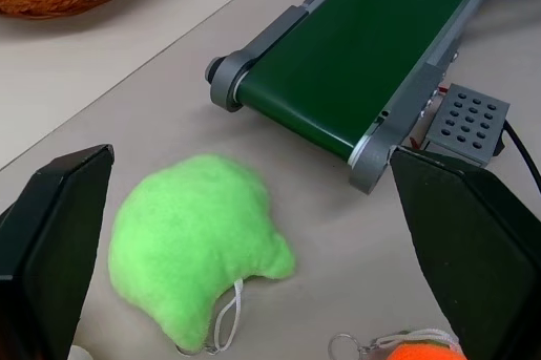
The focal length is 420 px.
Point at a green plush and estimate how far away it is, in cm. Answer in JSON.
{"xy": [195, 248], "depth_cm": 20.7}
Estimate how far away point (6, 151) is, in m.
0.307
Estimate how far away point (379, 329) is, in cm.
21.9
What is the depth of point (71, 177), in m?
0.075
